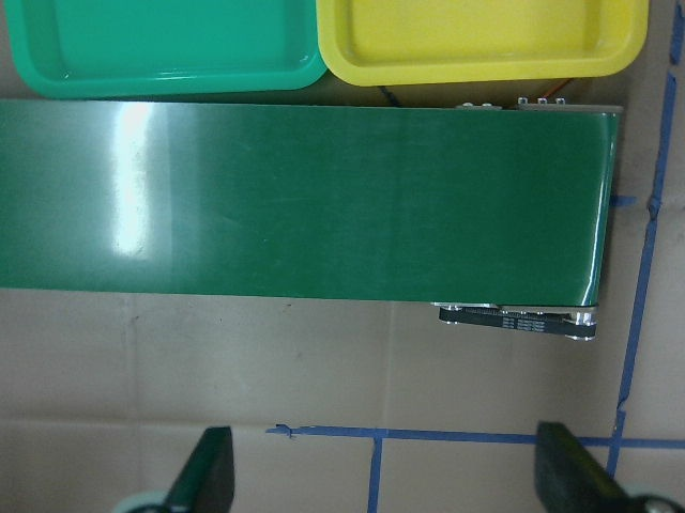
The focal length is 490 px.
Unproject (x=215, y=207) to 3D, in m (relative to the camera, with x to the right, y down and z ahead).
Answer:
(-0.102, -0.035, 0.380)

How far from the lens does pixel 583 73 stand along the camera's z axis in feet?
1.30

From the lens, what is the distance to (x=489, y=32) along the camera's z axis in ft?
1.37

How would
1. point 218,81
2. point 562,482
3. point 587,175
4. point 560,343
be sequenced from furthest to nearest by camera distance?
point 560,343, point 218,81, point 587,175, point 562,482

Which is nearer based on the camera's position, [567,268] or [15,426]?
[567,268]

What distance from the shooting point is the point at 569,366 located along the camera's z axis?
18.87 inches

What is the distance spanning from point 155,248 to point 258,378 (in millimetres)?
173

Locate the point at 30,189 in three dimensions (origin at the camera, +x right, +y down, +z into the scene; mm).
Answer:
(-243, -49, 376)

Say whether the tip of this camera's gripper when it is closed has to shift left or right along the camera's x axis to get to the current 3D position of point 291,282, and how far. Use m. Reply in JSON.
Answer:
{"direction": "left", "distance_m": 0.056}

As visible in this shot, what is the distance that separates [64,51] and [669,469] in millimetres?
700

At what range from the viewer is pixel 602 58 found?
394 millimetres

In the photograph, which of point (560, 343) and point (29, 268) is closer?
point (29, 268)

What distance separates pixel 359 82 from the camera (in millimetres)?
401

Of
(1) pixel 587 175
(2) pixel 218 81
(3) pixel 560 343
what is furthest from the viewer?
(3) pixel 560 343

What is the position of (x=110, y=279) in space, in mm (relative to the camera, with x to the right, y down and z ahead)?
(-188, 21, 390)

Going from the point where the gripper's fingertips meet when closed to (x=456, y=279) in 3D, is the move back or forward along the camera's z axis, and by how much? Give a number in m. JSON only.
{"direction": "forward", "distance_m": 0.229}

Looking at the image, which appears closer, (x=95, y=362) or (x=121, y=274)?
(x=121, y=274)

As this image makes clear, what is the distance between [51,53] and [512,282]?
0.43m

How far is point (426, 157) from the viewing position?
1.218ft

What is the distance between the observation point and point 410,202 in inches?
14.87

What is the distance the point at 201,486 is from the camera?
114 millimetres

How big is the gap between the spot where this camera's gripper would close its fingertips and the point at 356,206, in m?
0.24

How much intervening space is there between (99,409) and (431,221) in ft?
1.25

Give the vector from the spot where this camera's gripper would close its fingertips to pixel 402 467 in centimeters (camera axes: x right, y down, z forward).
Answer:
(4.4, 15.8, 34.3)

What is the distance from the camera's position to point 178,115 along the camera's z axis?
367 millimetres

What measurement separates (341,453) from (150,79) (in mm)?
391

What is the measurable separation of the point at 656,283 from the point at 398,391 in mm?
264
